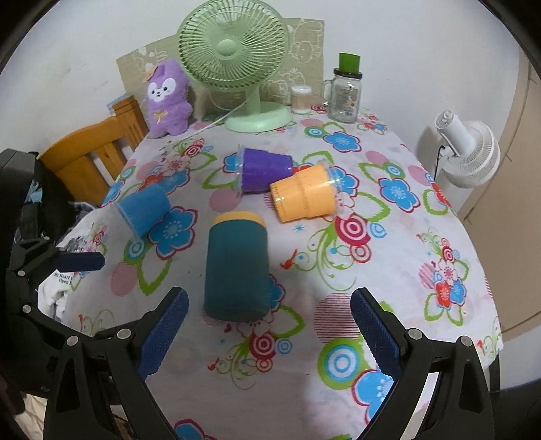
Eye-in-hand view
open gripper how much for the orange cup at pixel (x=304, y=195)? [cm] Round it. 8 centimeters.
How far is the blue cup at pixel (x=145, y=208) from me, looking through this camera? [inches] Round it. 10 inches.
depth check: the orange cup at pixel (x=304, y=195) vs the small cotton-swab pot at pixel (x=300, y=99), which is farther The small cotton-swab pot.
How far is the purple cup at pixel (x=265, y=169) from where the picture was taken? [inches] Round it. 11 inches.
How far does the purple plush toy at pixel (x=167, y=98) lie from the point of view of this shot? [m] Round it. 0.41 meters.
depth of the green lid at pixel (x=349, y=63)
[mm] 337 millimeters.
